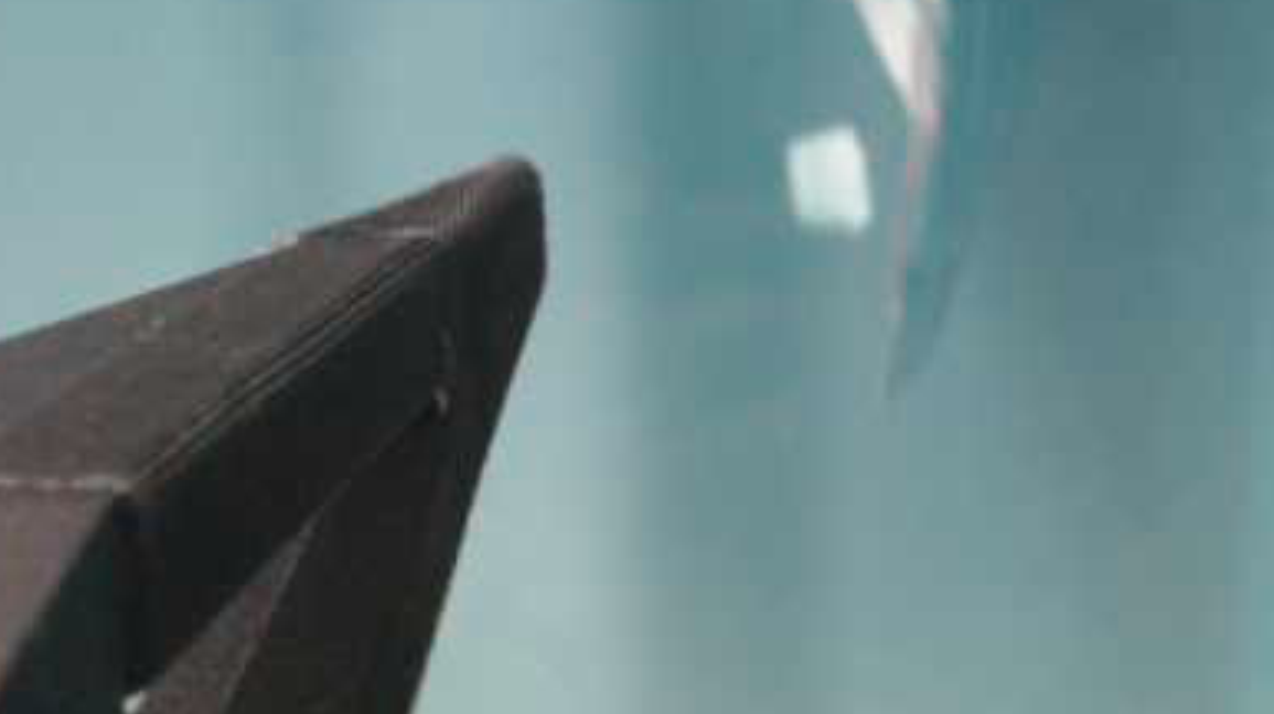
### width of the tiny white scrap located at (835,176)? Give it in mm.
14 mm

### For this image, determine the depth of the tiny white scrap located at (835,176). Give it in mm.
360 mm

